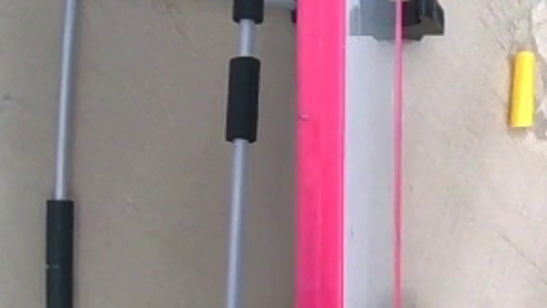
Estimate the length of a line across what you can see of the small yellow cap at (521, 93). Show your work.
True size ≈ 4.1 cm
Edge pixels: (520, 127), (524, 52)
Size in the image = √((524 − 520)² + (127 − 52)²) = 75 px
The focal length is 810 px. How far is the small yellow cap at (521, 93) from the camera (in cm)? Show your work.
Depth = focal length × true size ÷ size in the image = 810 × 4.1 ÷ 75 = 44.3 cm
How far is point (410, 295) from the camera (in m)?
0.406
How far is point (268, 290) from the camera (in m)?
0.367
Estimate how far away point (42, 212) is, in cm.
32.1
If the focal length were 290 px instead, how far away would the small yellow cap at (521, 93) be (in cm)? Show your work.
Depth = focal length × true size ÷ size in the image = 290 × 4.1 ÷ 75 = 15.9 cm
